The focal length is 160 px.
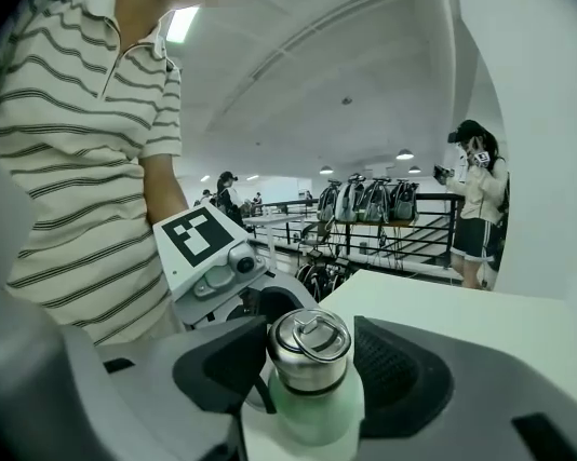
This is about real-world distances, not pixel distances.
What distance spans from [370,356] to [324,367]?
0.087ft

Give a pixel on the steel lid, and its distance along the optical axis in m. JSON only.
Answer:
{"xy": [308, 351], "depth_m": 0.076}

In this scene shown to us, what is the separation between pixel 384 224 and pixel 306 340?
1.574 meters

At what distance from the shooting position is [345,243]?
2.393 m

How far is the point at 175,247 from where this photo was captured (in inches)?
5.26

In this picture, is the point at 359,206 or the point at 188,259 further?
the point at 359,206

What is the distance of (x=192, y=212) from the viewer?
16.3cm

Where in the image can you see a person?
(478, 199)

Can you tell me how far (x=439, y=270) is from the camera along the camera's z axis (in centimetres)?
155.6

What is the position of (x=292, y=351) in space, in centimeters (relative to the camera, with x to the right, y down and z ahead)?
(0.1, 6.8, 7.8)

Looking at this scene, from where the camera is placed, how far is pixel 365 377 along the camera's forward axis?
0.067m

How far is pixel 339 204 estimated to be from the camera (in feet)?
5.490

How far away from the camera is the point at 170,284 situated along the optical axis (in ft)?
0.378

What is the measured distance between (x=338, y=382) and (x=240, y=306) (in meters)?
0.106

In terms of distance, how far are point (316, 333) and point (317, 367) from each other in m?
0.020

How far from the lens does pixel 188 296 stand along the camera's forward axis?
0.440 ft

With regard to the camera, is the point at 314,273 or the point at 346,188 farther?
the point at 346,188

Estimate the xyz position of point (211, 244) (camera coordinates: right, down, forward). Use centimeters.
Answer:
(-7.4, 1.3, 15.1)

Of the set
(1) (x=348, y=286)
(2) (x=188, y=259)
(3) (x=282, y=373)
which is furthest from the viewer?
(1) (x=348, y=286)
